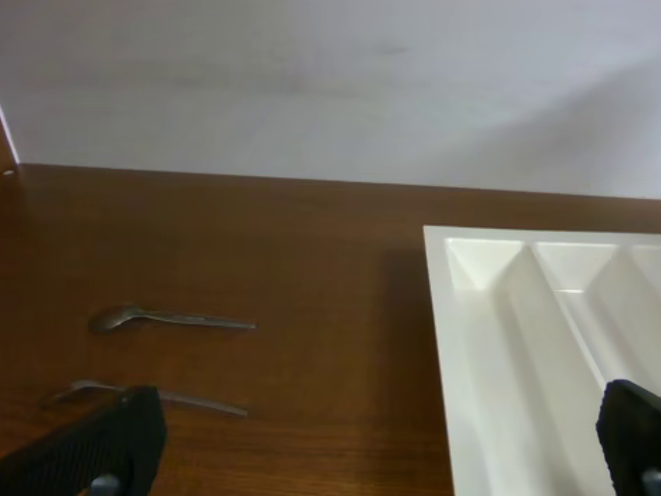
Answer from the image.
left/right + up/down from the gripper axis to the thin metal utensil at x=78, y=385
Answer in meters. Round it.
left 0.21 m and down 0.15 m
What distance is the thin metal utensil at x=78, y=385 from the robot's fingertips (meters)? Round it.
0.30 m
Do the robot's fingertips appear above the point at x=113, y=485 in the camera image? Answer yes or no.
yes
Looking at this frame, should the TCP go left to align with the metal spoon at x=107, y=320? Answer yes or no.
yes
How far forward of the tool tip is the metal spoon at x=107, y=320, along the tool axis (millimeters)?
231 mm
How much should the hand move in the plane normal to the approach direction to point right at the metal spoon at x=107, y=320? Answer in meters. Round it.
left 0.22 m and down 0.14 m
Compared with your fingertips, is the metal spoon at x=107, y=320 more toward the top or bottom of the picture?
top
